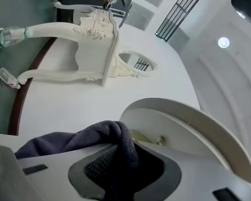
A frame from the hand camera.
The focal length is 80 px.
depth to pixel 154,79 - 1.124 m.
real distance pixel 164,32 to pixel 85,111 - 4.417 m.
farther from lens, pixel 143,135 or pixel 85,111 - Pixel 85,111.
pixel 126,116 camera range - 0.241 m.
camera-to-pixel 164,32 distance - 2.992 m.
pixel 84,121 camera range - 0.542 m.
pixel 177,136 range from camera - 0.102 m.
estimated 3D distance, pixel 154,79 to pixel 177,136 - 1.128 m.
